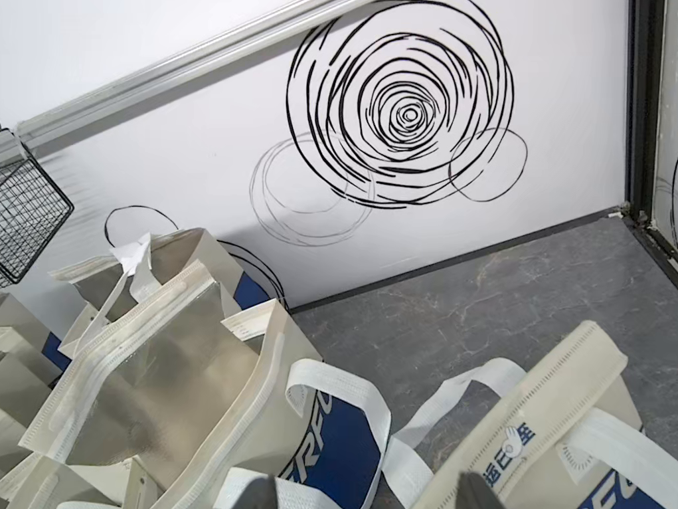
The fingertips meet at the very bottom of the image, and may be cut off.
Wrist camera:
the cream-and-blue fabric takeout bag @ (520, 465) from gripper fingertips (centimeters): 19.6
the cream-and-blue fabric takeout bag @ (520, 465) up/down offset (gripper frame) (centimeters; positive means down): 13.4
